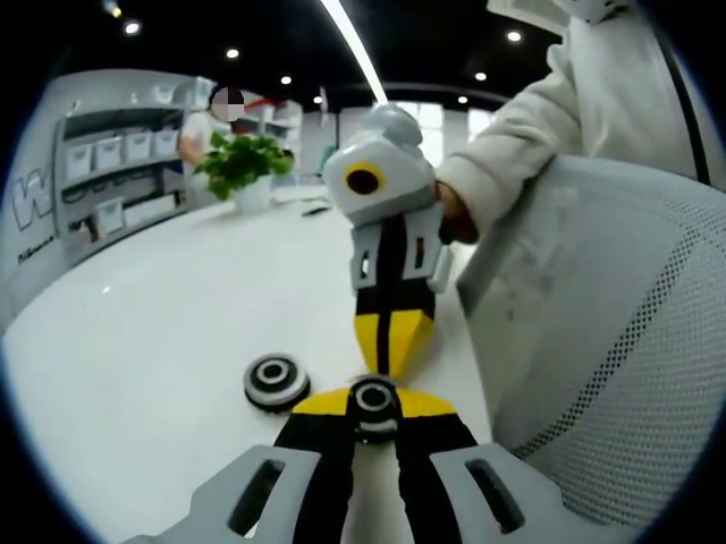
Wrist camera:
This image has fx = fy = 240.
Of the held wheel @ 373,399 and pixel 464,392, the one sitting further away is pixel 464,392.
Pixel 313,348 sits 18 cm from the camera.
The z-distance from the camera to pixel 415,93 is 371 cm.
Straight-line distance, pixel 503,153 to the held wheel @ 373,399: 25 cm.
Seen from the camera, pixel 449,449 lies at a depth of 6 cm.
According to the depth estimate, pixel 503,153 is 20 cm from the camera.
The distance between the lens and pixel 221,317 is 21 cm.
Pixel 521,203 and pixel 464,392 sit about 22 cm from each other.
